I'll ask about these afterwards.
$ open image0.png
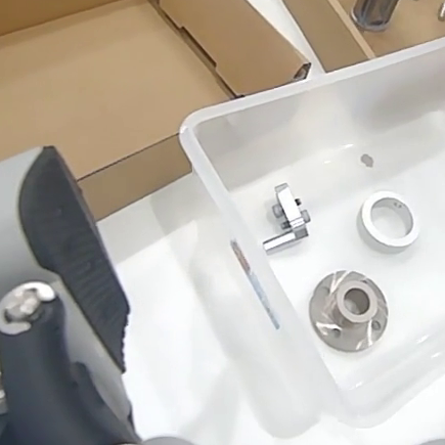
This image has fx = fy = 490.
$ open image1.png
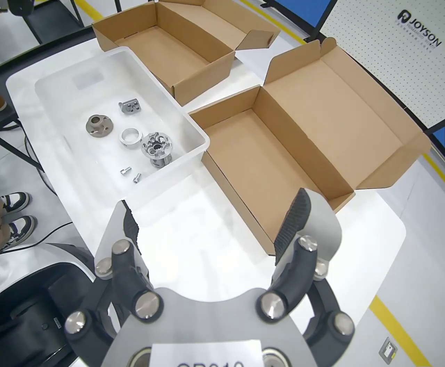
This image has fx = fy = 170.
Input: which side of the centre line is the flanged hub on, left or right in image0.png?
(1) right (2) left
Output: 1
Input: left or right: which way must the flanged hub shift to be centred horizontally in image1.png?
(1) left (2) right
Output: 2
